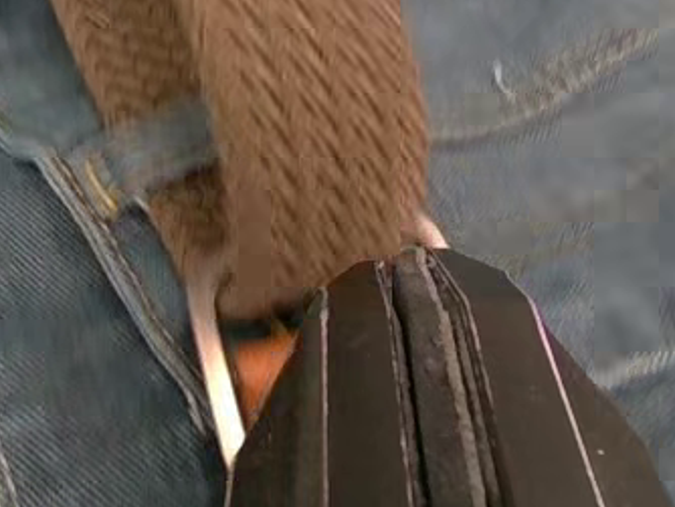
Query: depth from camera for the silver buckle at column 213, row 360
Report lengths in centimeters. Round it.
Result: 10
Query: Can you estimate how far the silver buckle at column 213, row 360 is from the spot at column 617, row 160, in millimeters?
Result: 106
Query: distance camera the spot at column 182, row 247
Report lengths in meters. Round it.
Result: 0.11
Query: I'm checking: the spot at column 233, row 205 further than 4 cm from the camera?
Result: Yes.
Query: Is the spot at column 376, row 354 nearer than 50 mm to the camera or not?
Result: No.
